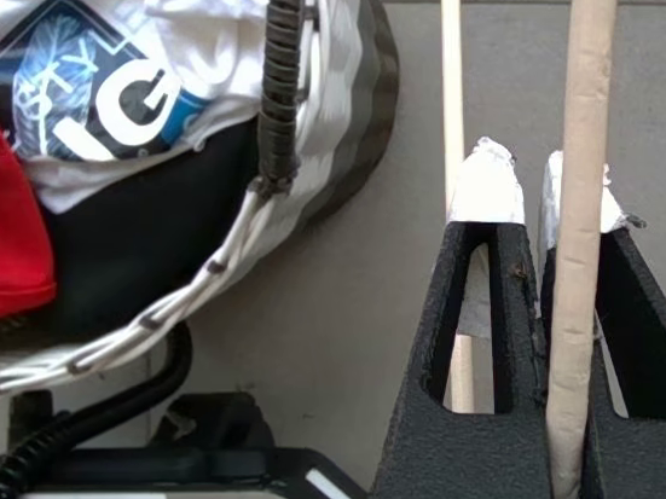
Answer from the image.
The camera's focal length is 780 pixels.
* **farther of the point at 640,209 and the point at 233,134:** the point at 640,209
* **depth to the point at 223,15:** 13.7 inches
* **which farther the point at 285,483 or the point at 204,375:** the point at 204,375
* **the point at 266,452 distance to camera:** 21.1 inches
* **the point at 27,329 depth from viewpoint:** 18.2 inches
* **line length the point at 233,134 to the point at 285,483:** 8.6 inches
